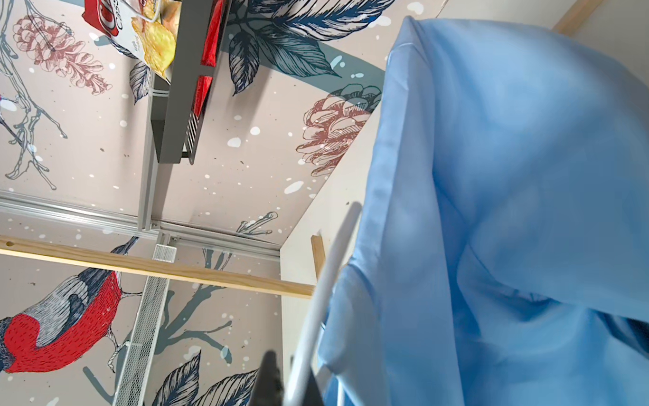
Operator: For this image, determine the depth of pixel (x=25, y=222). Answer in centimetres. Just the number.
Robot: 74.0
Operator: Between pixel (x=188, y=198) and pixel (x=356, y=7), which is further from where the shot was taken?
Robot: pixel (x=188, y=198)
Operator: Is the distance from the camera to pixel (x=171, y=316) greater than the distance to pixel (x=291, y=68)? True or false?
Robot: true
Operator: Depth of pixel (x=180, y=316) from the viewer, in centimetres? Just the number.
Robot: 82.1
Operator: Check: pixel (x=237, y=164) nearer than 30 cm to camera? True or false?
Robot: false
Operator: What's the length of the vector from pixel (x=356, y=7) to pixel (x=25, y=222), in centimetres? Just the number.
Robot: 93.4
Operator: How distant is pixel (x=171, y=316) from pixel (x=180, y=316), in centimetres? Just the number.
Robot: 2.3
Operator: how far pixel (x=188, y=198) from pixel (x=291, y=68)
Answer in centimetres. Just the number.
Robot: 45.8
